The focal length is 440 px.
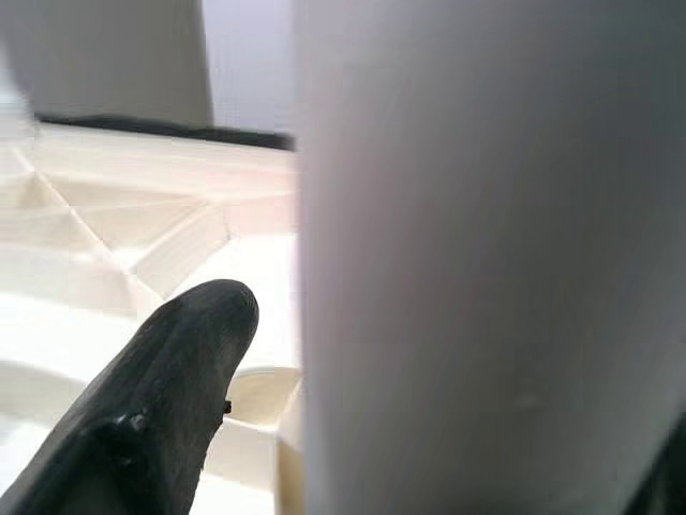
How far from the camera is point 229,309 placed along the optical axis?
0.285ft

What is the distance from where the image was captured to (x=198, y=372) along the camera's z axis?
69mm

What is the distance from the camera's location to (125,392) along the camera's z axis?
0.060 metres

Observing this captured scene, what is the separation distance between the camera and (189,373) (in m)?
0.067

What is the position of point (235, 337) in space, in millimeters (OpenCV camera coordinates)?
(-21, 16, 84)

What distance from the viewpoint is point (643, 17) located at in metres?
0.085

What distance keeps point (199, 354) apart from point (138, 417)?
1.5cm

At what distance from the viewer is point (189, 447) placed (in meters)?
0.065

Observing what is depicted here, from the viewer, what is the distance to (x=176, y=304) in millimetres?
82

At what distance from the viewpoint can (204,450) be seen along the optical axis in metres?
0.070

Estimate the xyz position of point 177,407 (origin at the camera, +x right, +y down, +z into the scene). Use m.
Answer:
(-0.024, 0.022, 0.062)

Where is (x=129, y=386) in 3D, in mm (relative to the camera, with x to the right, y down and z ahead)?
(-30, 19, 61)

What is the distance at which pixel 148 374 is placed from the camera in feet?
0.205
